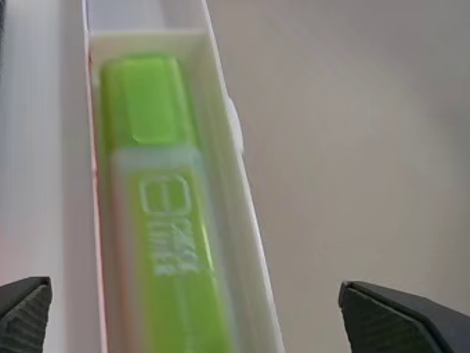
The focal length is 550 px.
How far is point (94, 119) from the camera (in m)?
0.152
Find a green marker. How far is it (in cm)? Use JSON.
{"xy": [183, 352], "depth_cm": 11.1}
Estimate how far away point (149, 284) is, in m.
0.117
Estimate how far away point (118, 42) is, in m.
0.162
